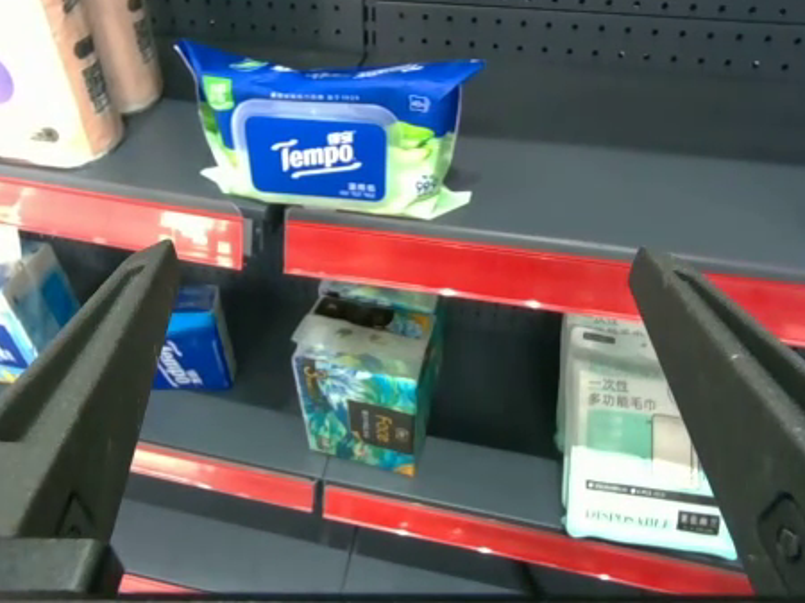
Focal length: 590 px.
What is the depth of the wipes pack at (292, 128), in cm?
40.0
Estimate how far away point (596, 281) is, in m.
0.39
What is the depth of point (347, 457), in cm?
71.5
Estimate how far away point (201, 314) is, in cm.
73.6
